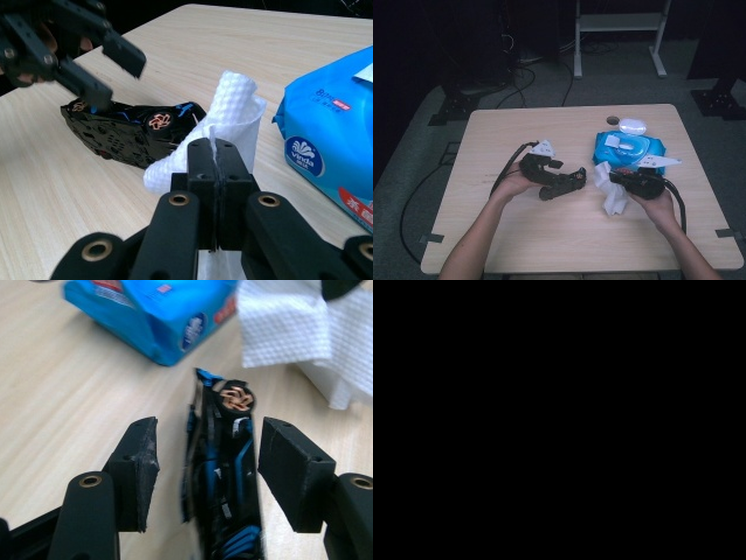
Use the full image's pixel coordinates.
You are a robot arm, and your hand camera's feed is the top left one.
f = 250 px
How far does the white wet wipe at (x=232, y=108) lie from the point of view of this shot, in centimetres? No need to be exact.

roughly 12 cm

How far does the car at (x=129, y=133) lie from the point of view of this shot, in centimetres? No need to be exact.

roughly 20 cm

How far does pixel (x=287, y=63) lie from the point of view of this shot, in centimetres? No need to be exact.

roughly 33 cm

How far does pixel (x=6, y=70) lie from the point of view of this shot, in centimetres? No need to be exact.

roughly 17 cm

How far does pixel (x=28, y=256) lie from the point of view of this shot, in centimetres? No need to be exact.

roughly 20 cm

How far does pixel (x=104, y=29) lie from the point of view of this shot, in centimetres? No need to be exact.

roughly 21 cm

